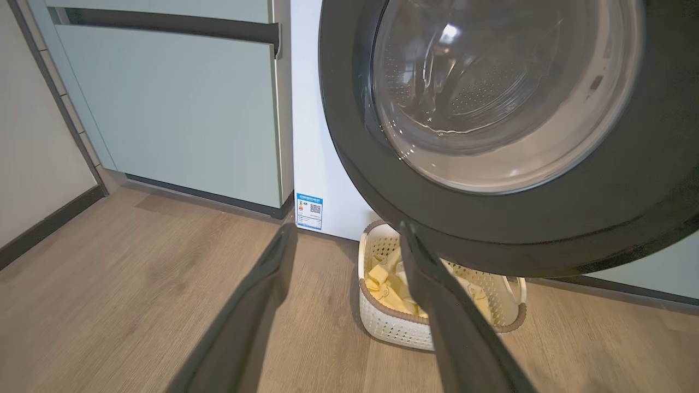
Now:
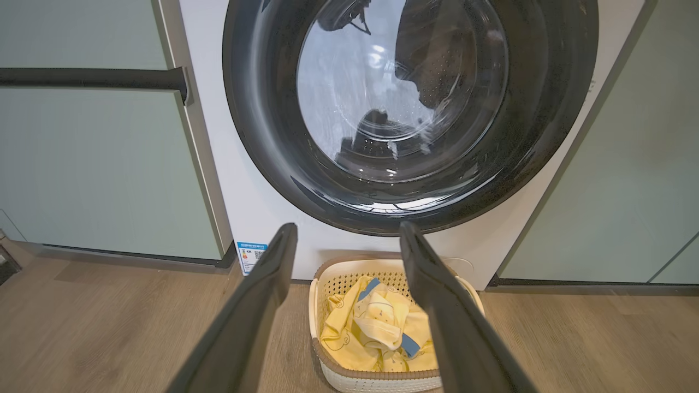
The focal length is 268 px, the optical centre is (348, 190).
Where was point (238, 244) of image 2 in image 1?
[297, 196]
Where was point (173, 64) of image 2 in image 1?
[273, 19]
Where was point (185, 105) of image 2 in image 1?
[276, 58]
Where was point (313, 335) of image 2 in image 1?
[361, 277]
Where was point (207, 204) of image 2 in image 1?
[277, 154]
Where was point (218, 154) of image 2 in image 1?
[296, 107]
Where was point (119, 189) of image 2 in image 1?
[205, 131]
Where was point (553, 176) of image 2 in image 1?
hidden
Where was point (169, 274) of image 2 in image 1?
[231, 216]
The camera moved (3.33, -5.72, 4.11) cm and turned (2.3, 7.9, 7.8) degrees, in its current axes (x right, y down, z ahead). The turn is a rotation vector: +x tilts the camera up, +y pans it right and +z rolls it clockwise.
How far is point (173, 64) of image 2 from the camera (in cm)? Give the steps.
Same point in image 1: (273, 19)
Lens distortion: small
Without the rotation = (273, 19) rotated by (-2.3, -7.9, -7.8) degrees = (211, 39)
Disparity in x = 211 − 173 = 38 px
Pixels from centre = 211 − 348 = -137 px
Depth = (focal length × move right − pixels from centre × move ahead) / disparity = (268 × 3.33 − (-137) × 4.11) / 38 = (892.44 − (-563.07)) / 38 = 1455.51 / 38 = 38.3 cm
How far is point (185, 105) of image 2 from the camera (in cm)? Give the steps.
Same point in image 1: (276, 58)
Lens distortion: small
Without the rotation = (276, 58) rotated by (-2.3, -7.9, -7.8) degrees = (219, 78)
Disparity in x = 219 − 185 = 34 px
Pixels from centre = 219 − 348 = -129 px
Depth = (focal length × move right − pixels from centre × move ahead) / disparity = (268 × 3.33 − (-129) × 4.11) / 34 = (892.44 − (-530.19)) / 34 = 1422.63 / 34 = 41.8 cm
